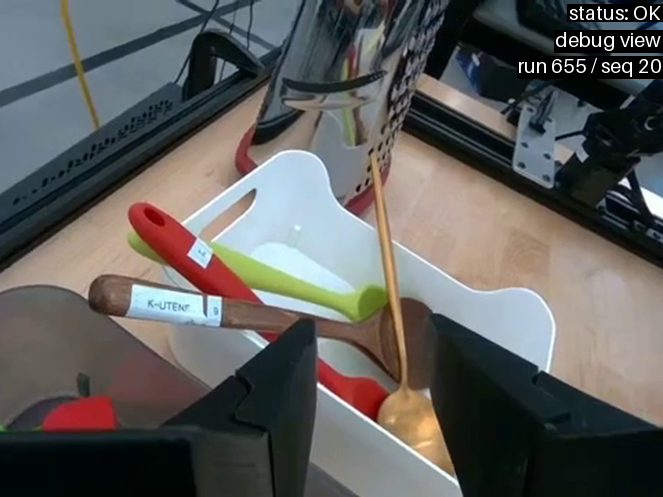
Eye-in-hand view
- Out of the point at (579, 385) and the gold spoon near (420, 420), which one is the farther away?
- the point at (579, 385)
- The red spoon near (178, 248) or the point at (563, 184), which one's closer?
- the red spoon near (178, 248)
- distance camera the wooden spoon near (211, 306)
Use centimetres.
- 17.4 cm
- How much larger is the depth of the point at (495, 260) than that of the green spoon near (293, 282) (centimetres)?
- 16.9 cm
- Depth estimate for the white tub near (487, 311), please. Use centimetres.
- 28.6 cm
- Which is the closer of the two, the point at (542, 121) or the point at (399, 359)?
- the point at (399, 359)
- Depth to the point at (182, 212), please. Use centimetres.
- 32.9 cm
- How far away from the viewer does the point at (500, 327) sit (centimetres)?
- 28.0 cm
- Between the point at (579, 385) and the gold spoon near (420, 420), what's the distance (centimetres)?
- 17.1 cm
